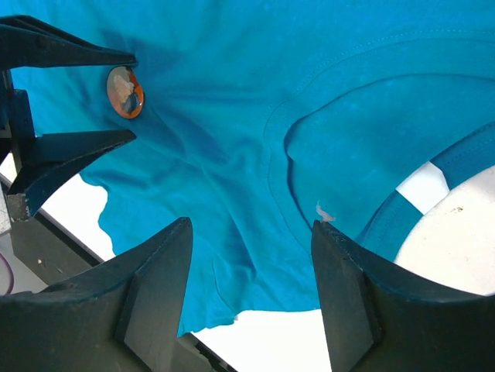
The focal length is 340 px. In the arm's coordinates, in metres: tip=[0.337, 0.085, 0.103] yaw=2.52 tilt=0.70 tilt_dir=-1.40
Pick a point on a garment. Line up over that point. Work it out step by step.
Garment: pixel (311, 96)
Going straight down, the gripper lands at: (318, 170)
Offset right in the image ≈ -0.008 m
Offset up in the image ≈ 0.046 m
Image right, in the arm's axes = (cos(yaw), sin(yaw)) = (cos(2.52), sin(2.52)) = (-0.813, 0.582)
Image up, in the arm's axes = (-sin(yaw), cos(yaw)) = (-0.582, -0.813)
Move = offset right × image right + offset up × image up = -0.008 × (-0.813, 0.582) + 0.046 × (-0.582, -0.813) = (-0.020, -0.042) m
Goal = tip + move = (0.337, 0.085) + (-0.020, -0.042) = (0.317, 0.043) m
Length of the move = √((-0.020)² + (-0.042)²) = 0.047 m
Lined up to begin with (within 0.02 m)? 0.047 ≥ 0.02, so no
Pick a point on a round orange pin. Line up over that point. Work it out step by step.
Round orange pin: pixel (124, 88)
Going straight down, the gripper lands at: (318, 170)
Offset right in the image ≈ -0.175 m
Offset up in the image ≈ 0.040 m
Image right, in the arm's axes = (cos(yaw), sin(yaw)) = (cos(2.52), sin(2.52)) = (-0.813, 0.582)
Image up, in the arm's axes = (-sin(yaw), cos(yaw)) = (-0.582, -0.813)
Move = offset right × image right + offset up × image up = -0.175 × (-0.813, 0.582) + 0.040 × (-0.582, -0.813) = (0.119, -0.134) m
Goal = tip + move = (0.337, 0.085) + (0.119, -0.134) = (0.456, -0.049) m
Length of the move = √(0.119² + (-0.134)²) = 0.179 m
Lined up to begin with (within 0.02 m)? 0.179 ≥ 0.02, so no
